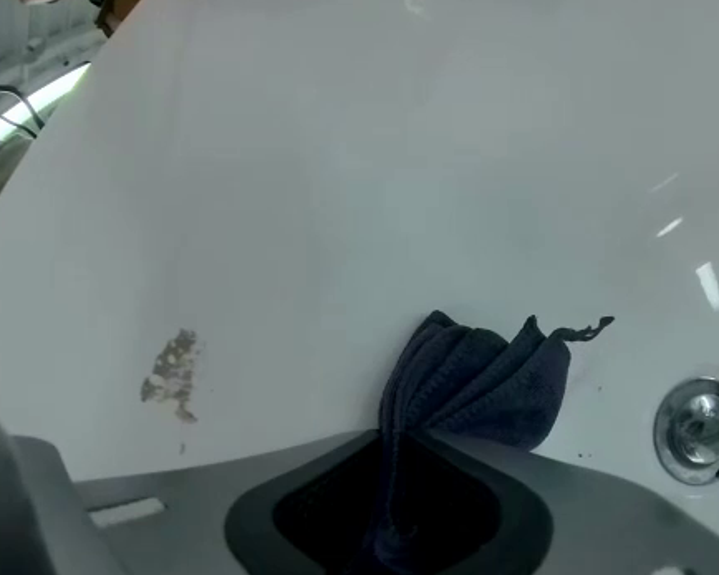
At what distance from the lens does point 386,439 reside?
0.096 metres

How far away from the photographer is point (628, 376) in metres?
0.117

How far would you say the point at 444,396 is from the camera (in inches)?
4.02

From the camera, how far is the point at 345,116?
0.121m

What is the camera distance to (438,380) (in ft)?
0.344

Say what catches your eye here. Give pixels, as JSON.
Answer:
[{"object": "dark blue cloth", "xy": [479, 380]}, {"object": "metal drain", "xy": [701, 430]}, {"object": "bathtub", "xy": [449, 140]}]

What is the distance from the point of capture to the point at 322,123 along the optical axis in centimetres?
12.0
